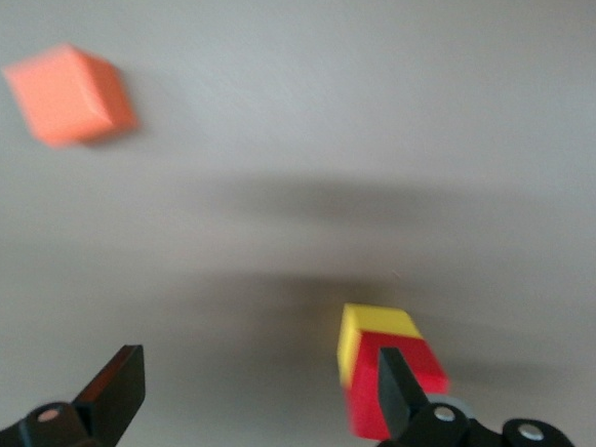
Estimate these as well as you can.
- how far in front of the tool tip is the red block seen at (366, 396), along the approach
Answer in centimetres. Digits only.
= 8.1
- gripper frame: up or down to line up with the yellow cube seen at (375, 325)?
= down
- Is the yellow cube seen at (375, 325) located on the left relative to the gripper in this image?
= Nope
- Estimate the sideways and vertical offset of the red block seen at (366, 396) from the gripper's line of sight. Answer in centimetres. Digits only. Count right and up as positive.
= (6.1, -6.6)
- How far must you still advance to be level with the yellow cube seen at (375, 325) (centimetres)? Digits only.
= 13.2
